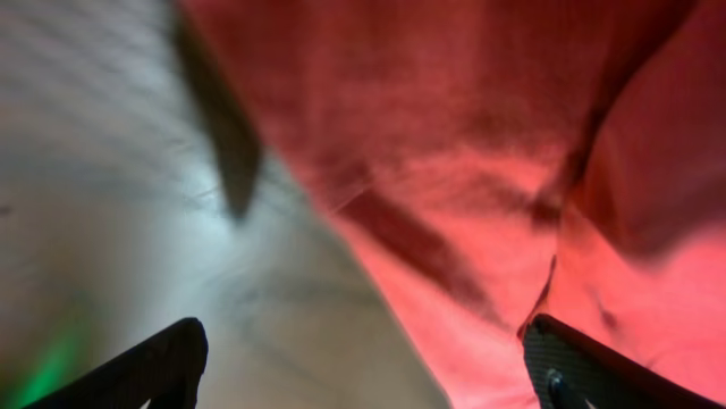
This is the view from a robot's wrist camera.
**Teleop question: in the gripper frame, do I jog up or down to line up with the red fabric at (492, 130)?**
up

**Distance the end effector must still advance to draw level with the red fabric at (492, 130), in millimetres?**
around 27 millimetres

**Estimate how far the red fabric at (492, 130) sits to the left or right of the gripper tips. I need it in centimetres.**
3.5 centimetres right

